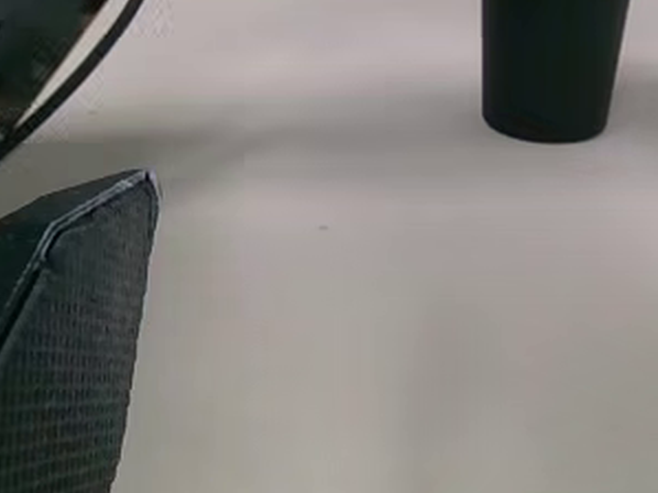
How far into the scene is the surface at x=56, y=320, counting from the camera? (Unit: metres) Answer: 0.073
Verify: the surface at x=447, y=458 has smaller depth from the camera than the surface at x=597, y=47. Reply YES or NO. Answer: YES
Looking at this photo, what's the depth of the surface at x=315, y=320? (Unit: metres) Answer: 0.269
Estimate how far from the lens the surface at x=412, y=392 is. (Unit: metres) Answer: 0.238
